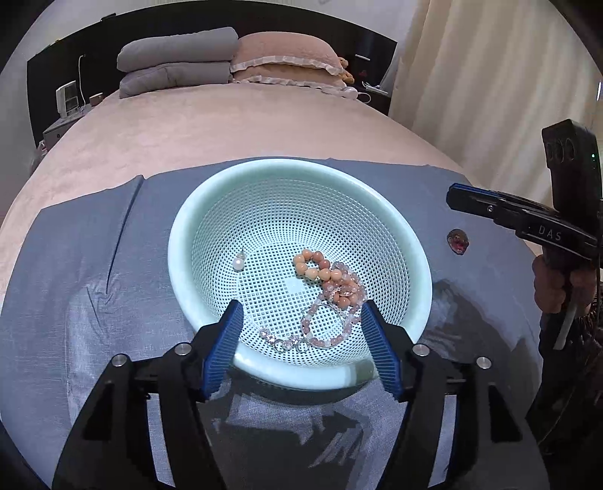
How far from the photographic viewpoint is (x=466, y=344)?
0.701 feet

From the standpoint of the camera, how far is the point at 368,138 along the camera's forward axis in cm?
59.6

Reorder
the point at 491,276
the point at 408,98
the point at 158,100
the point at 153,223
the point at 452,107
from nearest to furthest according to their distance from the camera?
the point at 153,223 → the point at 491,276 → the point at 158,100 → the point at 452,107 → the point at 408,98

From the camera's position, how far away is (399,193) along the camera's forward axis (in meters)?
0.405

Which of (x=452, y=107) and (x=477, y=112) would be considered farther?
(x=452, y=107)

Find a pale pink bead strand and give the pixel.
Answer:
(332, 324)

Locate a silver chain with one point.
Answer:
(281, 341)

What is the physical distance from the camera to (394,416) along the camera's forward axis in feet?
0.502

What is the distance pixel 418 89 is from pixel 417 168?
3.874ft

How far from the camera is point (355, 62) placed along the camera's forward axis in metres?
1.341

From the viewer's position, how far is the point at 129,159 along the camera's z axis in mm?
333

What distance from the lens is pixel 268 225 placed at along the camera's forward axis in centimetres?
24.8

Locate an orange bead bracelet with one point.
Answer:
(313,266)

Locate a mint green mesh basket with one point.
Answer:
[415,260]

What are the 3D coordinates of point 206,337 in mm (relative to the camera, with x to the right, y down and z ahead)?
(-38, 37, 82)

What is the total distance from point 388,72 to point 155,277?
2064 mm

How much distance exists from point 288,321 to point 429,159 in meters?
0.704

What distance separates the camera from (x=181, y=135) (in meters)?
0.417

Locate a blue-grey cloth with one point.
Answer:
[94, 287]

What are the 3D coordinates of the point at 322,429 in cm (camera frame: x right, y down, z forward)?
(1.7, 14.6, 14.1)

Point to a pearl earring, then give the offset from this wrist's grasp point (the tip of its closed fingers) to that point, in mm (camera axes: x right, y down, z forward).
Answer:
(238, 262), offset (-59, -18, 86)

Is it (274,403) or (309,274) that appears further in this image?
(309,274)

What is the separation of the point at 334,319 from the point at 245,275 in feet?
0.309
